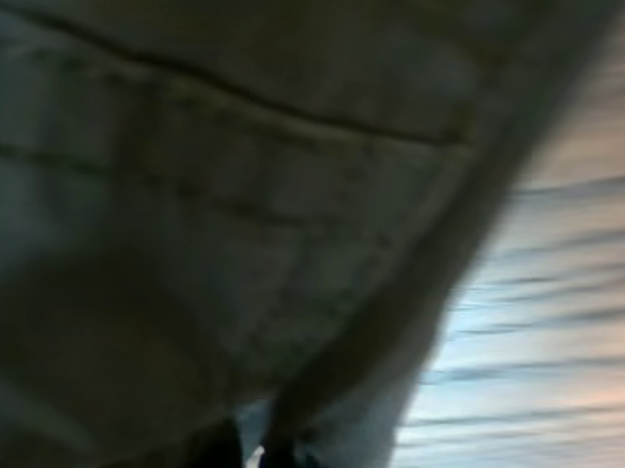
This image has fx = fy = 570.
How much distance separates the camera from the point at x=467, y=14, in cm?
7.2 cm

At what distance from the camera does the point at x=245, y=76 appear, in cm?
7.5 cm

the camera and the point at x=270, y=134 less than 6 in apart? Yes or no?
yes

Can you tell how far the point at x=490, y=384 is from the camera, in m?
0.098 m

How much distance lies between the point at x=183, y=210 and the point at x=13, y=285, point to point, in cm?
3.2 cm

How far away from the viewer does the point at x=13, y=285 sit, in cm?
8.8 cm

